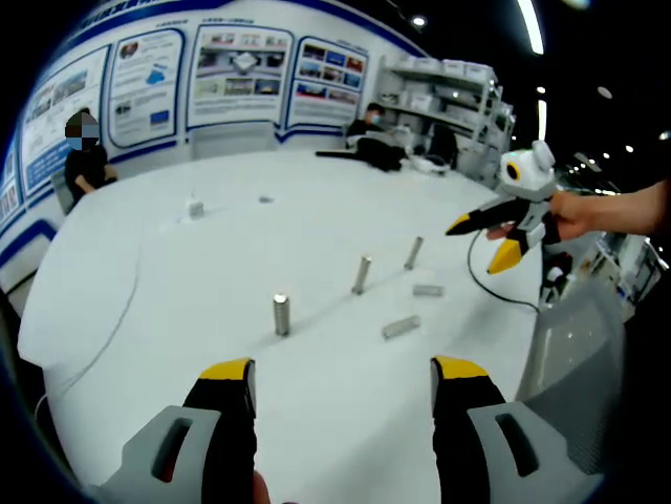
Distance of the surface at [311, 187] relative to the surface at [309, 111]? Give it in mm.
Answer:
Around 1976 mm
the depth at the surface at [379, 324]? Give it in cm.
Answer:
Around 26.1 cm
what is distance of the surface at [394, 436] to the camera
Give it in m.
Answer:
Around 0.151 m
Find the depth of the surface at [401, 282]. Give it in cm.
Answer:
Around 33.1 cm
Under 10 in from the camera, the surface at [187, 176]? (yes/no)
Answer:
No
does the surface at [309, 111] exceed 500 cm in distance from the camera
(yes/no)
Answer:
No
